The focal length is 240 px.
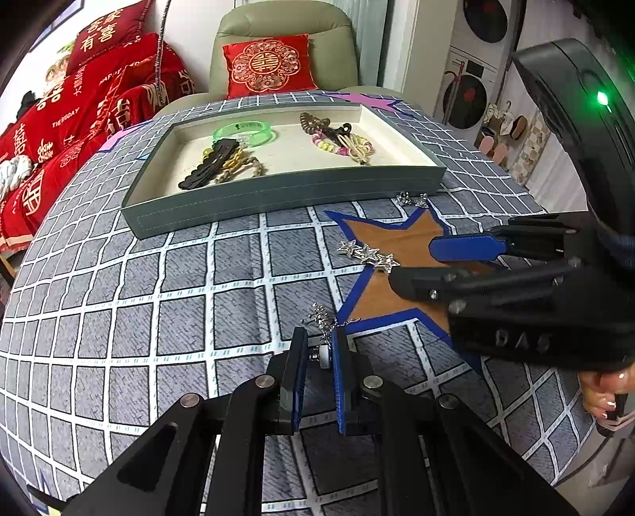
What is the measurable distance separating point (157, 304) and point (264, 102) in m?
0.46

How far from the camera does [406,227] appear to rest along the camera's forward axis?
19.0 cm

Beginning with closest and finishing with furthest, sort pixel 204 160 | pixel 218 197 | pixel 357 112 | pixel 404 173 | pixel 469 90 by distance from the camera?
pixel 218 197 → pixel 404 173 → pixel 204 160 → pixel 357 112 → pixel 469 90

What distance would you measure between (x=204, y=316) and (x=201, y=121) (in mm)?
293

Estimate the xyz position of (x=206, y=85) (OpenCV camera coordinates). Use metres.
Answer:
(-0.776, -1.262, 1.171)

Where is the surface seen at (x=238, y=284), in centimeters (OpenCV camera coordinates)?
(-5.1, 0.8, 14.7)

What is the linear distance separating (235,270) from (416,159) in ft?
0.73

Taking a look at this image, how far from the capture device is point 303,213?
0.629ft

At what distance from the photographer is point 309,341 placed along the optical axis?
13.0 cm

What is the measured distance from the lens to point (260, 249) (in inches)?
6.50

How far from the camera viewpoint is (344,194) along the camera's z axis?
0.646ft

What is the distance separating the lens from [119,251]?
15.7 cm

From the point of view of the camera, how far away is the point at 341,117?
0.33m

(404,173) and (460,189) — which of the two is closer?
(404,173)

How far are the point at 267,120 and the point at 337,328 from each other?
0.32m

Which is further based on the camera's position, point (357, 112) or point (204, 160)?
point (357, 112)

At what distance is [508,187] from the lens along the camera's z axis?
0.28 metres
